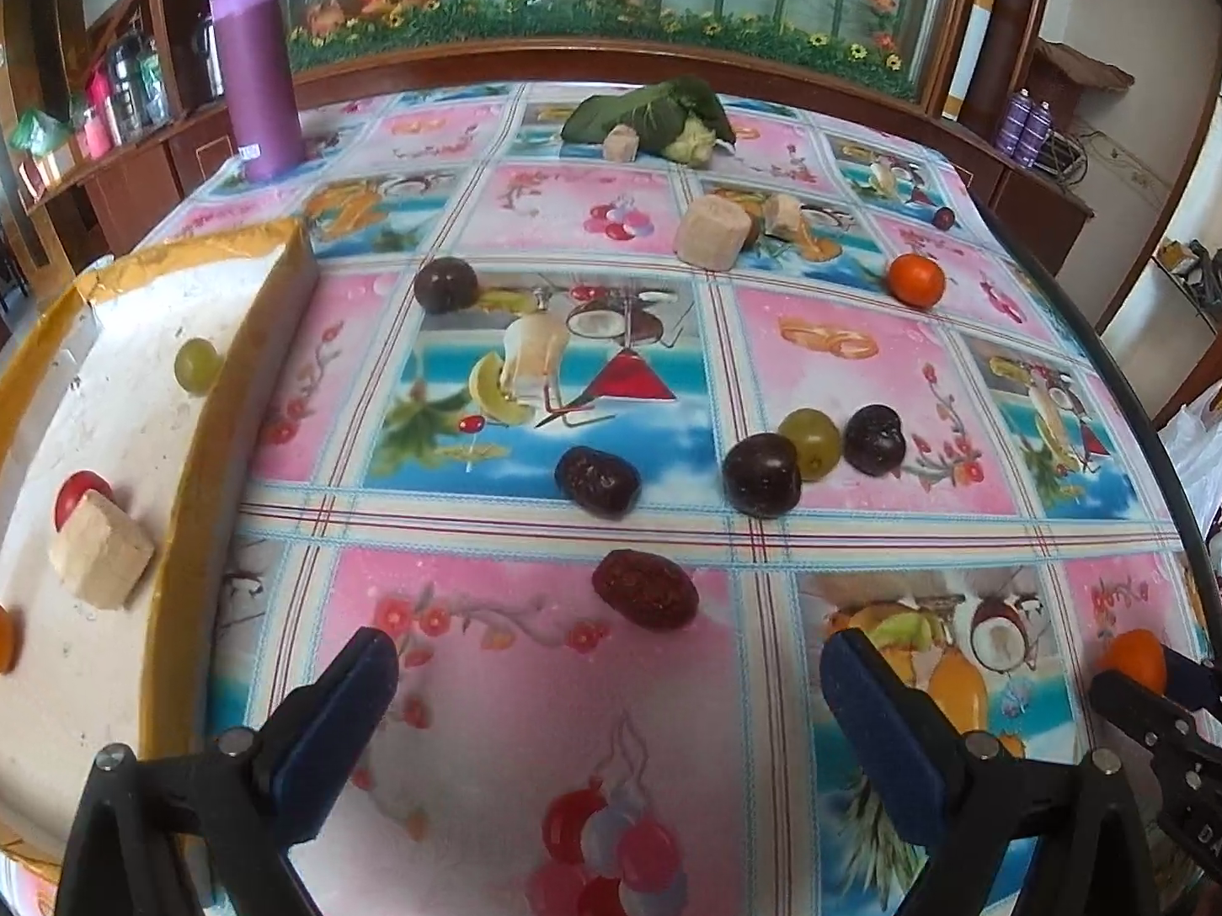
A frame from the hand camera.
How much length does the dark red date have? Tell me briefly.
3.1 cm.
Order the green grape and the dark red date by distance to the camera: which is closest? Tell me briefly.
The dark red date is nearer.
Does the dark red date surpass 0.9 cm in width? Answer yes or no.
Yes.
What is the distance between the yellow-rimmed tray at pixel (219, 442) and the green grape at pixel (811, 432), measured point to point? Tell me briefly.
Just about 19.8 cm.
Please report the distance between the lens and the yellow-rimmed tray. Tell me briefly.
The depth is 13.5 cm.
